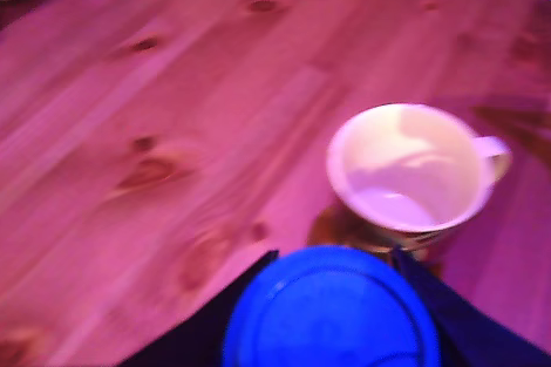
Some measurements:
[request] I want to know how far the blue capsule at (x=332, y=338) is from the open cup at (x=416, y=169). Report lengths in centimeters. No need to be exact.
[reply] 25
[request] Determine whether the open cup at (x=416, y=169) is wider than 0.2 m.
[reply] nope
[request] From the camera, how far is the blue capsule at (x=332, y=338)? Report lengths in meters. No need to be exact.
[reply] 0.08
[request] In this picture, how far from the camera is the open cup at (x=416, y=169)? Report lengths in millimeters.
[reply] 323
